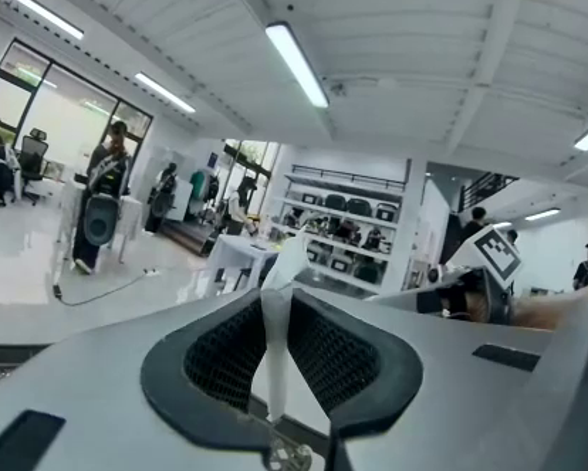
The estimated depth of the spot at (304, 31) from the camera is 1.5 m.
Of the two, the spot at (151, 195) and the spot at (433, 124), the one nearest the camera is the spot at (433, 124).
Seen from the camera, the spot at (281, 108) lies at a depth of 3.1 m.
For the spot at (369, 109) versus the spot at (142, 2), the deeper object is the spot at (369, 109).
